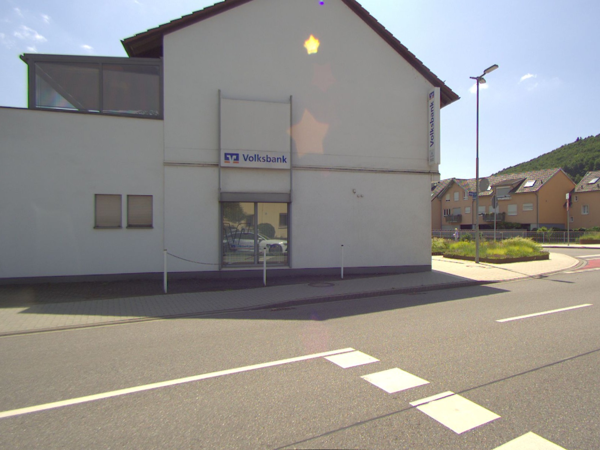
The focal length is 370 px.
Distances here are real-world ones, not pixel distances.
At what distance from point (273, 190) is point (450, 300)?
244 inches

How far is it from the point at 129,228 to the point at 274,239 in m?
4.30

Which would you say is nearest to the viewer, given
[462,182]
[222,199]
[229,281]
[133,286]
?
[133,286]

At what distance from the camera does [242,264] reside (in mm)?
11473

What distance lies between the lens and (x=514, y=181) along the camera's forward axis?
53724 mm

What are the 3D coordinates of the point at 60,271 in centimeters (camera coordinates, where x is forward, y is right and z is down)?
(1057, -651, 123)

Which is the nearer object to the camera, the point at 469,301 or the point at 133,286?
the point at 469,301

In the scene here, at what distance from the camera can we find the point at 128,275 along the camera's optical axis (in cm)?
1091

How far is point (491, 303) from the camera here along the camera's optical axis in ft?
24.2

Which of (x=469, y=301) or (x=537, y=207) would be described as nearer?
(x=469, y=301)

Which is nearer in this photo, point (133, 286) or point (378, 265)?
point (133, 286)

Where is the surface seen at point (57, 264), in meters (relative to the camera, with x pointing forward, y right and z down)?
(10.54, -6.59, 1.04)

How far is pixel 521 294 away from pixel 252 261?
7.43 meters

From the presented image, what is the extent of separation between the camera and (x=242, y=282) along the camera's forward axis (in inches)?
408

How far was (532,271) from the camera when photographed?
1234 centimetres

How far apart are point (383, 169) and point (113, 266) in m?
8.70

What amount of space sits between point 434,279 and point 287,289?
4262mm

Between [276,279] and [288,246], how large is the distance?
4.12ft

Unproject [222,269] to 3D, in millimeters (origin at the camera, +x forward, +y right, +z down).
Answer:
(11380, -2321, 1304)

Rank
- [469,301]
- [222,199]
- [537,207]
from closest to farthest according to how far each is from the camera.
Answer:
1. [469,301]
2. [222,199]
3. [537,207]

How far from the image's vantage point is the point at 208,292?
882cm

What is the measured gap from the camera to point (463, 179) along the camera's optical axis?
205 feet

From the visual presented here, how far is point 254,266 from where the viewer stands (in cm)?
1152
